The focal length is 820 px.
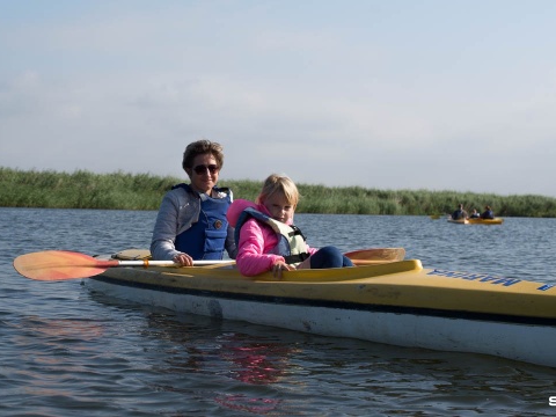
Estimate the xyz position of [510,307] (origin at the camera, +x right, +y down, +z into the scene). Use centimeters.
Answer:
(131, 56, 463)

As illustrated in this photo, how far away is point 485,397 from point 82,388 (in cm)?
206

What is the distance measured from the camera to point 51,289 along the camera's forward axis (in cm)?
833

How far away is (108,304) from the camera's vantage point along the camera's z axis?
729cm

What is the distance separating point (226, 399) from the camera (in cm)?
403

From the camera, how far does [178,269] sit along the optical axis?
665 centimetres

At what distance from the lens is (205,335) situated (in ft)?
18.8

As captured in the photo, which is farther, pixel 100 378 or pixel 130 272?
pixel 130 272

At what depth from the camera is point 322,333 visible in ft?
18.2

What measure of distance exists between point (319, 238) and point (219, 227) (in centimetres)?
1192

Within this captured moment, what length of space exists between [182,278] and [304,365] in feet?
6.58

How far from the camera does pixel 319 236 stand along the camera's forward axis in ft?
63.1

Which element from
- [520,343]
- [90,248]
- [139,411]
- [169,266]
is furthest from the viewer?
[90,248]

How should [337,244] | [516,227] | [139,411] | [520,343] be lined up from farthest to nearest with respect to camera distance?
1. [516,227]
2. [337,244]
3. [520,343]
4. [139,411]

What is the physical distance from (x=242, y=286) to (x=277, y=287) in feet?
1.21

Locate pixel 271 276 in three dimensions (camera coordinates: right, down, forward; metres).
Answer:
(-0.05, 0.48, 5.82)

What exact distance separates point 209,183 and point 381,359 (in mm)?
2441

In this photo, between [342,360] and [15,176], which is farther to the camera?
[15,176]

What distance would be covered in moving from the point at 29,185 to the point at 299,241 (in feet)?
83.5

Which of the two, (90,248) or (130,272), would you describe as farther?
(90,248)

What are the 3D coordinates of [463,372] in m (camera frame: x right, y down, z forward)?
(1.05, 0.93, 4.62)

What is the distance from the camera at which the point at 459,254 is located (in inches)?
586

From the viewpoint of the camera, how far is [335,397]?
13.5 ft
